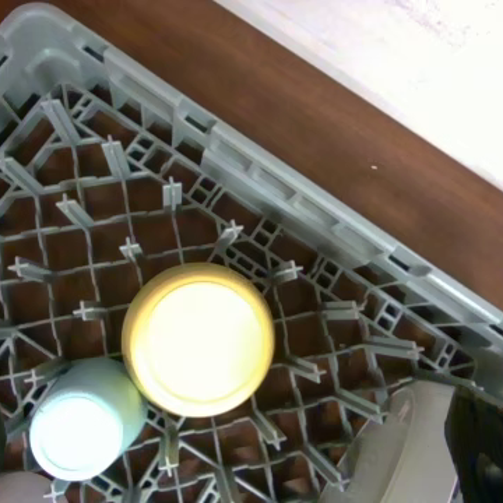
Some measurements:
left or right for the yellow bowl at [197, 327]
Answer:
Left.
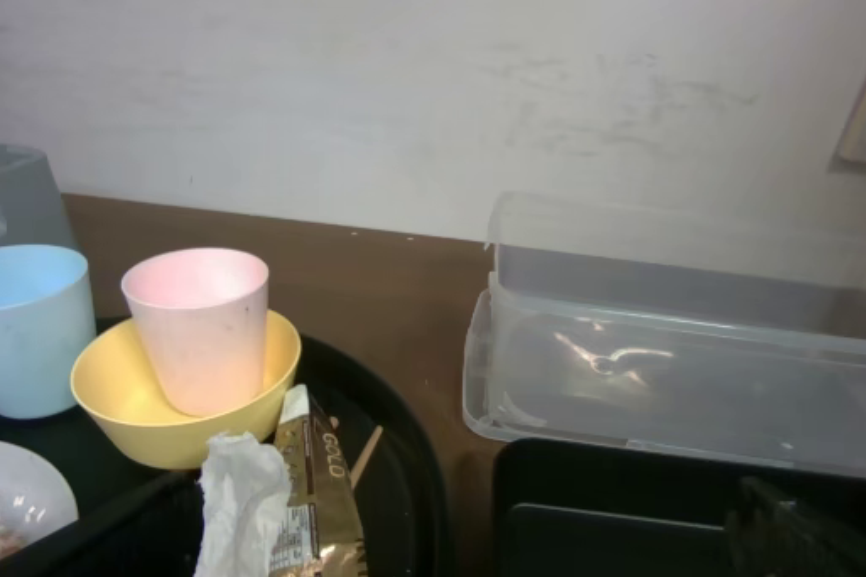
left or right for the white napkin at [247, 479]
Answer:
Left.
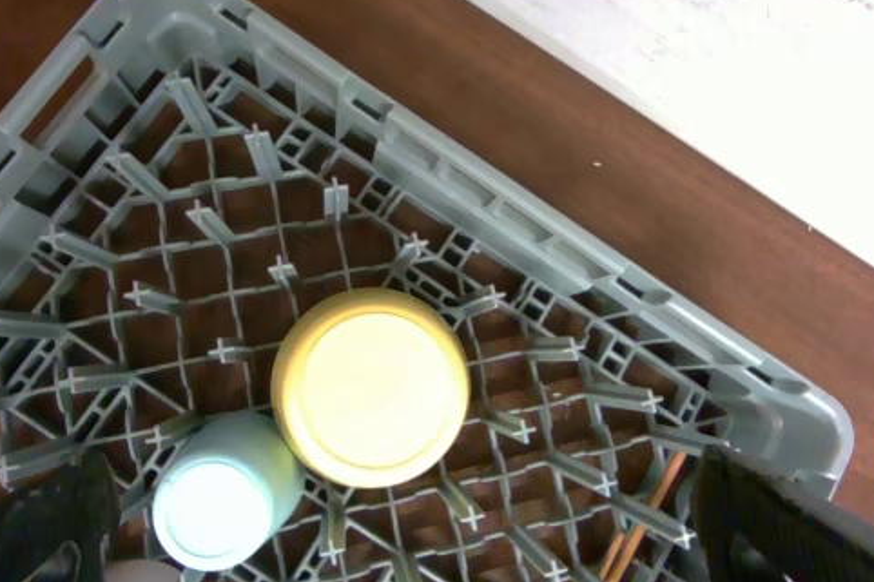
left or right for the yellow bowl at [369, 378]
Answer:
Left.
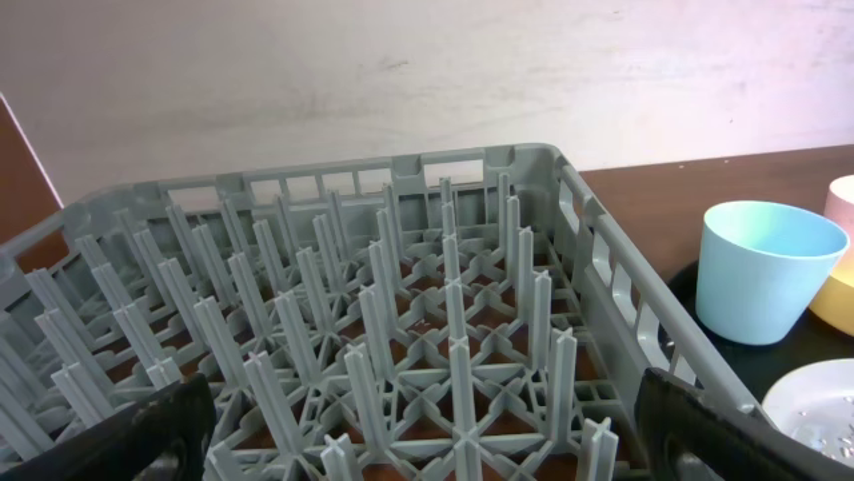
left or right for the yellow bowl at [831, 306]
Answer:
Right.
